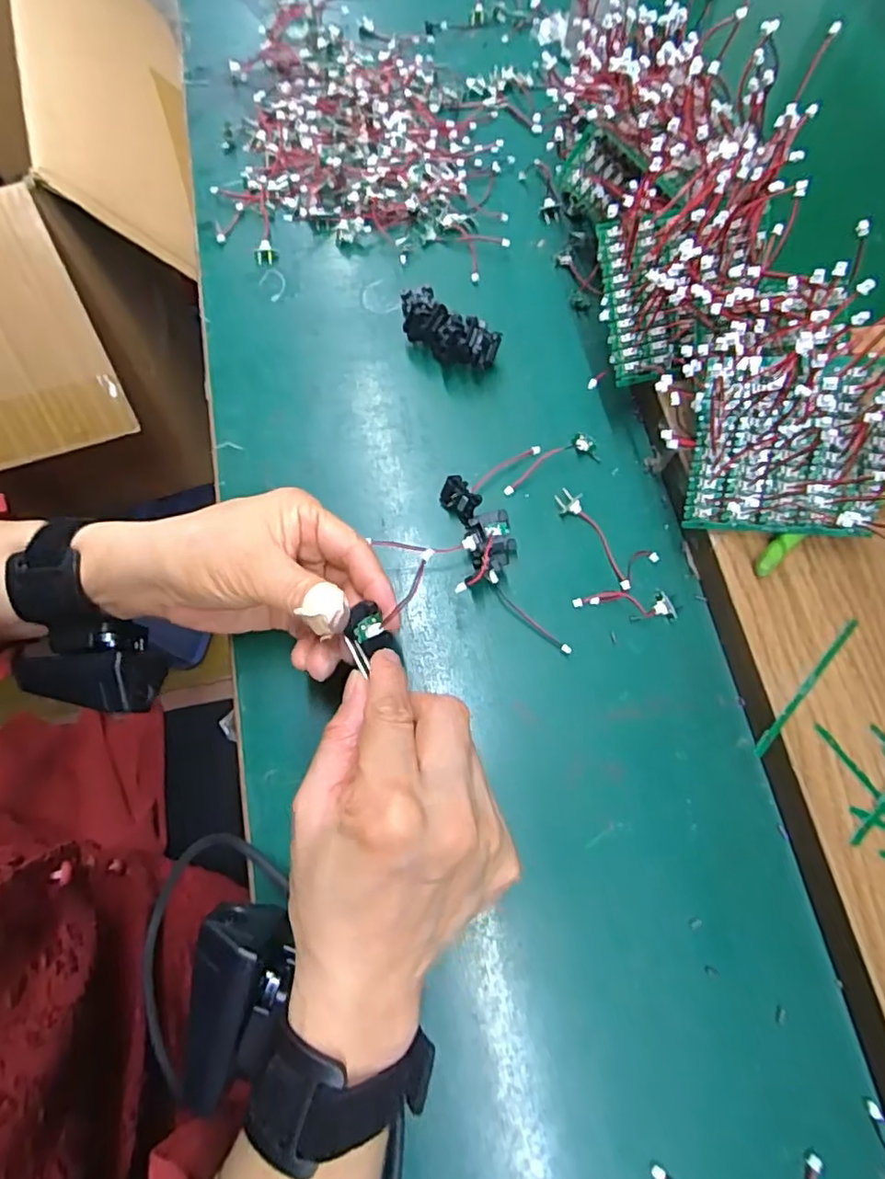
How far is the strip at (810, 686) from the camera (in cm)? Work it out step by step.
Endpoints: (857, 621), (756, 754)
Actual size ≈ 7.8 cm
Size in pixels = sqrt((857 - 756)^2 + (754 - 621)^2) = 167 px
Focal length ≈ 600 px
Depth = focal length * actual size / size in pixels = 600 * 7.8 / 167 = 28.0 cm
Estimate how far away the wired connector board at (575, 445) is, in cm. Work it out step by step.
Endpoints: (503, 489), (595, 444)
Actual size ≈ 5.9 cm
Size in pixels = sqrt((595 - 503)^2 + (489 - 444)^2) = 102 px
Depth = focal length * actual size / size in pixels = 600 * 5.9 / 102 = 34.7 cm
